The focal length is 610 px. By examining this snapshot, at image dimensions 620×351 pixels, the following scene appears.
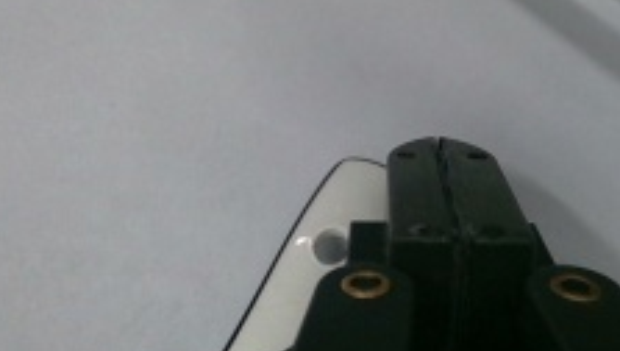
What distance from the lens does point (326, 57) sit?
0.416ft

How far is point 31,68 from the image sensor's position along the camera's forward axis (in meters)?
0.13

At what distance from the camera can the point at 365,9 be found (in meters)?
0.13

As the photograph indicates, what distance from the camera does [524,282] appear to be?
0.231 ft

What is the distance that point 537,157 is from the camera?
116 mm

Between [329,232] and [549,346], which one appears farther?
[329,232]

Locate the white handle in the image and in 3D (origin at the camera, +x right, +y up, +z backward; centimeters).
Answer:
(323, 238), at (0.2, -0.9, -8.7)

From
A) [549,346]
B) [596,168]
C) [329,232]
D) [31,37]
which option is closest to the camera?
[549,346]

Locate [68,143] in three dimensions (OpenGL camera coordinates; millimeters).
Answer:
(-48, 7, -128)

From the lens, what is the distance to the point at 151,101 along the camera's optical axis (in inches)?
5.06

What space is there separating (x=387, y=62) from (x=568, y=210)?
0.05 meters

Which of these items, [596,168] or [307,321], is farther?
[596,168]

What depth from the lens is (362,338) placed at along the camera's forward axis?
6.1 centimetres

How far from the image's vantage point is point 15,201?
12.6 centimetres

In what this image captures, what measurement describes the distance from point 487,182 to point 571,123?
4.5 centimetres

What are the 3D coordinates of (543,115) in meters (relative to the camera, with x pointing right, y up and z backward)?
(0.048, 0.012, -0.118)

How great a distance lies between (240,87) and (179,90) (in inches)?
0.50

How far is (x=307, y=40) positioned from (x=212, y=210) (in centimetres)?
4.0
